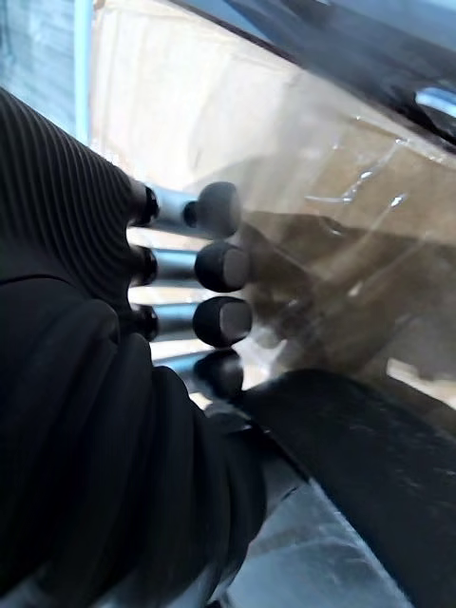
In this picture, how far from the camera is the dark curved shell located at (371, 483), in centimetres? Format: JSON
{"result_cm": 7.8}
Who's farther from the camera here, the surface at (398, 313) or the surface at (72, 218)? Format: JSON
{"result": "surface at (398, 313)"}
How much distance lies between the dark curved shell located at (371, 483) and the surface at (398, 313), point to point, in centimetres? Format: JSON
{"result_cm": 5.5}
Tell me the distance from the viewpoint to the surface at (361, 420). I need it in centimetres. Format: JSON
{"result_cm": 9.7}
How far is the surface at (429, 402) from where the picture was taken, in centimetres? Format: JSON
{"result_cm": 10.3}
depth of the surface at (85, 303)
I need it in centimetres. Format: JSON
{"result_cm": 6.0}
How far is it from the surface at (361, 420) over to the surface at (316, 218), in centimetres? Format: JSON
{"result_cm": 7.2}
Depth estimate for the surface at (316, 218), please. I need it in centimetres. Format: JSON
{"result_cm": 10.4}
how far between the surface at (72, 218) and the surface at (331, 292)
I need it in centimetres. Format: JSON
{"result_cm": 9.0}
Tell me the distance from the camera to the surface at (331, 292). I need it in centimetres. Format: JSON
{"result_cm": 11.3}
